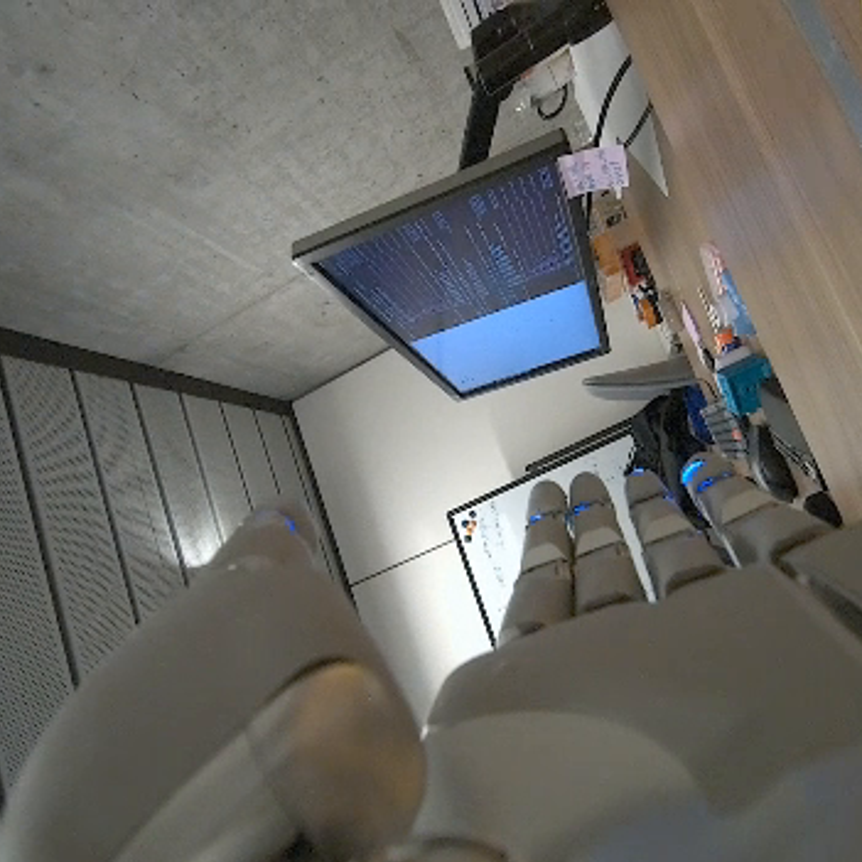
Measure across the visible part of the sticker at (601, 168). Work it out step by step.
Actual size ~ 8.1 cm
Endpoints: (560, 176), (628, 164)
Apparent size = sqrt((628 - 560)**2 + (176 - 164)**2) = 69 px
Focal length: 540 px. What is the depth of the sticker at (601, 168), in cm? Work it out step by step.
Distance from the camera = focal length * actual size / apparent size = 540 * 8.1 / 69 = 63.4 cm
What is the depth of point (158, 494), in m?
1.769
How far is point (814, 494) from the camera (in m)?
0.665
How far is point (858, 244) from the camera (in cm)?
28.7
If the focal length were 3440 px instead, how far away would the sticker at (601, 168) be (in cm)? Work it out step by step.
Distance from the camera = focal length * actual size / apparent size = 3440 * 8.1 / 69 = 403.8 cm
